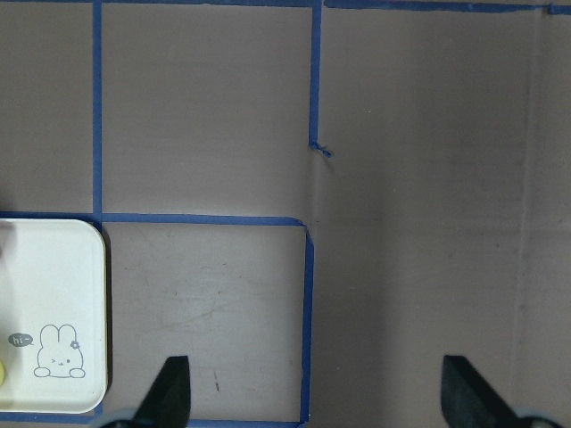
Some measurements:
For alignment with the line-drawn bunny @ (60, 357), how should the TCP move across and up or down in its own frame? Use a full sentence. The sideways and vertical offset from the gripper's axis to the line-drawn bunny @ (60, 357) is 27.7 cm left and 14.1 cm down.
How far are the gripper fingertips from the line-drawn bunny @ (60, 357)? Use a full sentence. Measured at the fingertips, my distance to the line-drawn bunny @ (60, 357) is 43.2 cm.
